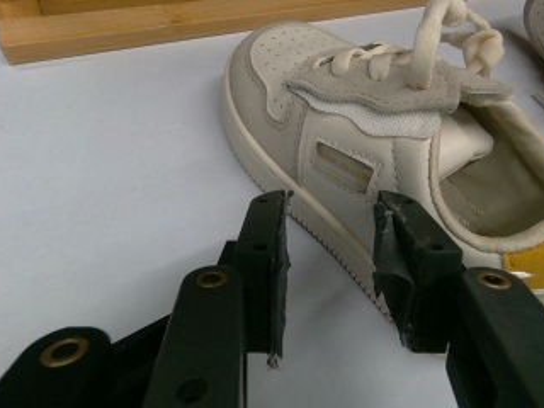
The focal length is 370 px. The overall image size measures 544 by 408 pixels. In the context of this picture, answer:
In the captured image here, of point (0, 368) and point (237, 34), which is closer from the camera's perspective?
point (0, 368)

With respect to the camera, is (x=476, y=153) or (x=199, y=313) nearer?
(x=199, y=313)

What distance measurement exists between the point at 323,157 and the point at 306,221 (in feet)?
0.10

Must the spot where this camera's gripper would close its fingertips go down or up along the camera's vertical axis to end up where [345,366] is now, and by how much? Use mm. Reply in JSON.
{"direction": "down", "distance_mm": 48}

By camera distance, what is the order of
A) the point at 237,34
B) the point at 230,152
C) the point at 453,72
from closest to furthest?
the point at 453,72
the point at 230,152
the point at 237,34

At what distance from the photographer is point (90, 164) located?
157 millimetres

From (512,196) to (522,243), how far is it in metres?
0.04

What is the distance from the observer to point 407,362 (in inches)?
5.01

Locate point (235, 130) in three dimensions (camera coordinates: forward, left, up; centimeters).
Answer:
(15.4, 1.5, 3.0)

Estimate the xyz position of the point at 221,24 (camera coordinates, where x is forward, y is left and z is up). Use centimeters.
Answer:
(21.2, 2.8, 10.2)

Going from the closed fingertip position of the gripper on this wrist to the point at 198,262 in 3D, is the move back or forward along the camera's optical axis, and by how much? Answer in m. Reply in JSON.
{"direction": "forward", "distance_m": 0.027}

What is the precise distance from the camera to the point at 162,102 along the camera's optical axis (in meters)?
0.18

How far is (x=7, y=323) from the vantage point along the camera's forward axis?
0.12 m

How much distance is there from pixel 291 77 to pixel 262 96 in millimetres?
14

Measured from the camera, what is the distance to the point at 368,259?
11.2 cm

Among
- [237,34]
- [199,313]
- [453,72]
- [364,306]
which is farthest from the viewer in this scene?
[237,34]

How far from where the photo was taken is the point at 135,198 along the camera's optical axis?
0.15m

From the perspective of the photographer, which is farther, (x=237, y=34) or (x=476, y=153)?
(x=237, y=34)

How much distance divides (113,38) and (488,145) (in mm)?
182

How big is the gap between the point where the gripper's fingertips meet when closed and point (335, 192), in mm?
17

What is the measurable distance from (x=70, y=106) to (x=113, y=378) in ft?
0.48

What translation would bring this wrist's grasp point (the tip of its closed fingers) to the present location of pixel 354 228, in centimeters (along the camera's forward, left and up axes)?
(0.1, -0.7, 0.0)

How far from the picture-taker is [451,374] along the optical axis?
2.86 inches

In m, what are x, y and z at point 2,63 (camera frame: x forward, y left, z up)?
(0.181, 0.125, 0.065)

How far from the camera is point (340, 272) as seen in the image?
0.470 feet

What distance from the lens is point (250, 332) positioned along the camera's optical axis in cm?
7.8

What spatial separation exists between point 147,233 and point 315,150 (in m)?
0.07
